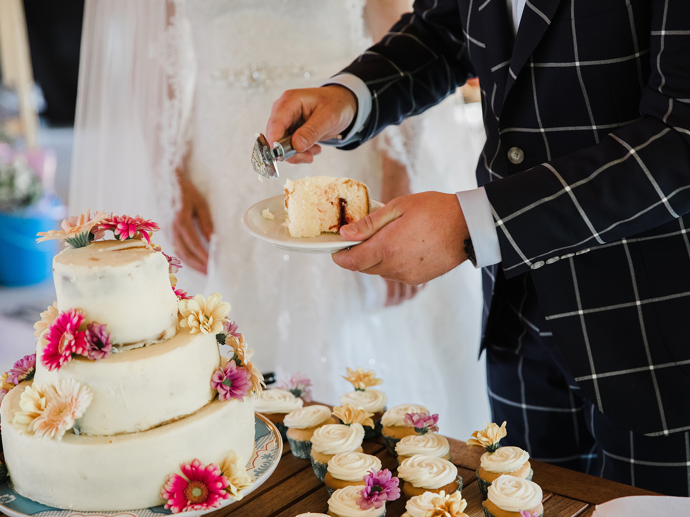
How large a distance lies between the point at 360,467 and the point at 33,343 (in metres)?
3.22

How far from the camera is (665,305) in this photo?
1.10 m

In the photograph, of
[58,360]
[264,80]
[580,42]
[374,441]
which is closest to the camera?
[58,360]

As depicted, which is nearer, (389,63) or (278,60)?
(389,63)

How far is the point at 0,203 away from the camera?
4.13 m

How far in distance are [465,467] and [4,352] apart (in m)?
3.27

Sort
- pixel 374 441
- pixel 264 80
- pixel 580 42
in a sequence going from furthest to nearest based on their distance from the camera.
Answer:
pixel 264 80 → pixel 374 441 → pixel 580 42

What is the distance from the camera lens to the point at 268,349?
203 centimetres

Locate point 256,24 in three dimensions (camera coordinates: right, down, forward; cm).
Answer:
(-26, -69, 188)

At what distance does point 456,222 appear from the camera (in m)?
1.00

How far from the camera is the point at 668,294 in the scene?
3.61 feet

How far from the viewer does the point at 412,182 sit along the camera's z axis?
2055 millimetres

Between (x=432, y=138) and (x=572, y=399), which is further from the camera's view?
(x=432, y=138)

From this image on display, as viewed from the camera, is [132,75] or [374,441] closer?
[374,441]

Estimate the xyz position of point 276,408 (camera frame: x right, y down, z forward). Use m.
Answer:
(-0.14, 0.32, 1.34)

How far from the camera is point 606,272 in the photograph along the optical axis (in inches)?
44.4

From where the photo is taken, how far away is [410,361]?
7.00 feet

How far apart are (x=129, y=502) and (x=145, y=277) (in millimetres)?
306

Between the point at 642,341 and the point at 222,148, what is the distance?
131 cm

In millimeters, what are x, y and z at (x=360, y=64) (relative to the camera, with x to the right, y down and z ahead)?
(35, -452, 1474)

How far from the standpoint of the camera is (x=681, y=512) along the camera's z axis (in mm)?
840

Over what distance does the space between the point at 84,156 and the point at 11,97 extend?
14.9ft

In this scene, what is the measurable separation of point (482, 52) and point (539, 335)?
1.87 feet
